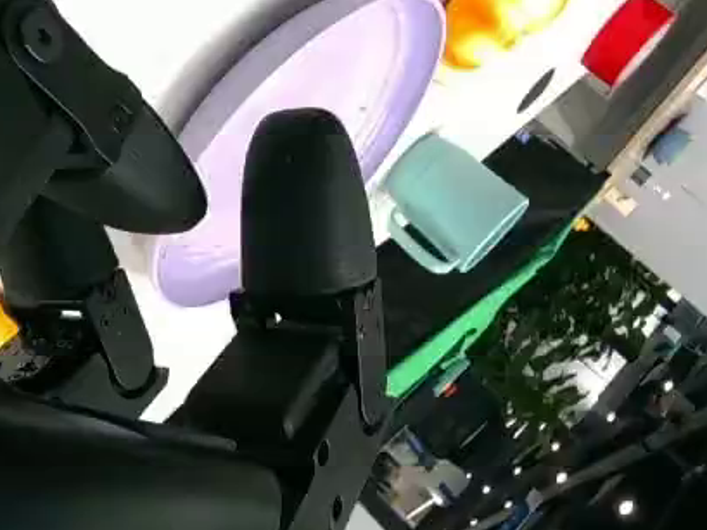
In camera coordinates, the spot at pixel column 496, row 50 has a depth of 40.5 cm.
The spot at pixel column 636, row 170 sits 256.8 cm from the camera.
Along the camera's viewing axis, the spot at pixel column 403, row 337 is 98.9 cm out.
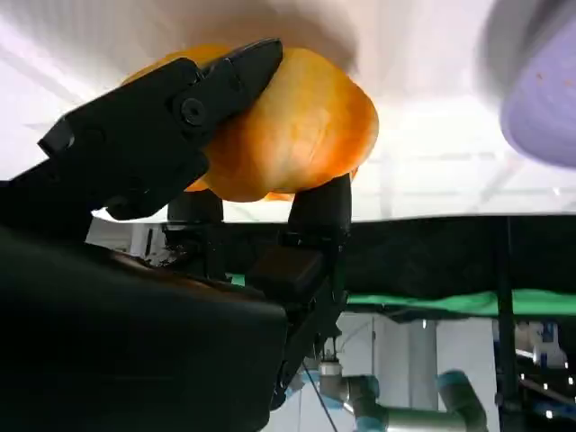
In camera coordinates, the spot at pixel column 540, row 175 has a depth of 27.3 cm.
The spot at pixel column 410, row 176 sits 28.5 cm from the camera.
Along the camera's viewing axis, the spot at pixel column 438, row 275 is 66.5 cm out.
